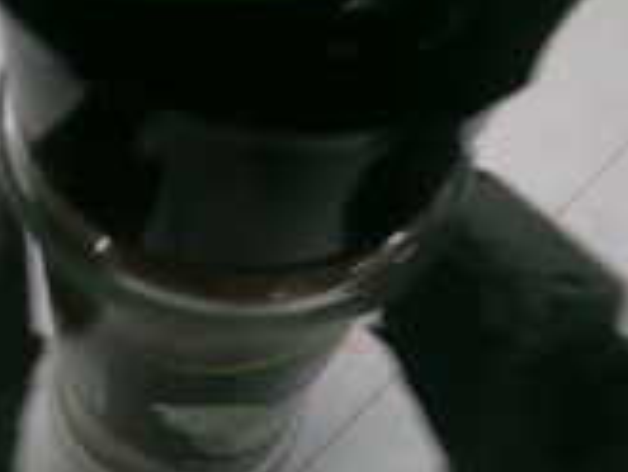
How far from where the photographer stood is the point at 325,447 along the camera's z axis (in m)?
0.139

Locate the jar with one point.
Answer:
[188,390]

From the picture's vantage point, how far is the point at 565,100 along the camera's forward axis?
0.188 meters

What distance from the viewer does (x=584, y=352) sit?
6.6cm

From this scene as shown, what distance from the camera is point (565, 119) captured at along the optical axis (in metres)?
0.186

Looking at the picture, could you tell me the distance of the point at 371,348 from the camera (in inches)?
5.91

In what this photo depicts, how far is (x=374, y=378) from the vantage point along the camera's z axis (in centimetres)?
14.7

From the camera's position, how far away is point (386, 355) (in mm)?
150

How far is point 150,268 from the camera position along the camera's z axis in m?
0.056
